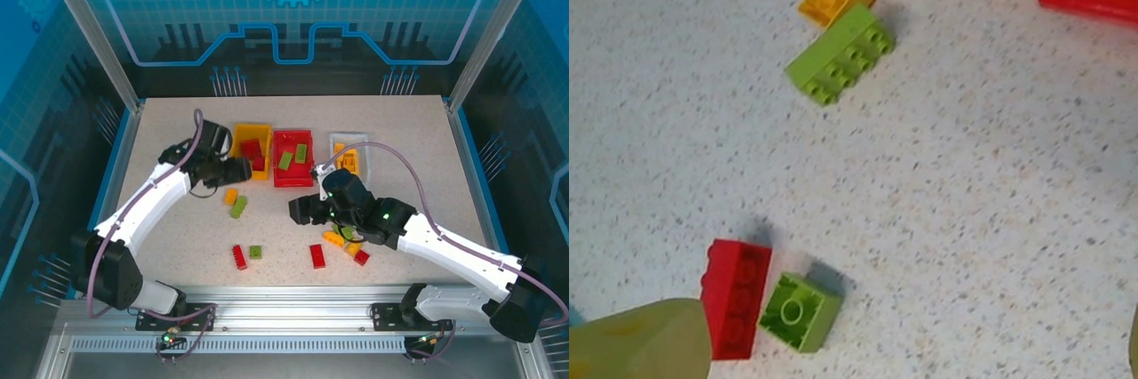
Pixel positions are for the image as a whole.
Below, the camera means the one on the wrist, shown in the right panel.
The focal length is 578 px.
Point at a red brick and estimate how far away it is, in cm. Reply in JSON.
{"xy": [735, 300], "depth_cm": 31.8}
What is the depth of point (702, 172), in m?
0.389
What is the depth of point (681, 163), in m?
0.399
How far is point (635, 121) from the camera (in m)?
0.431
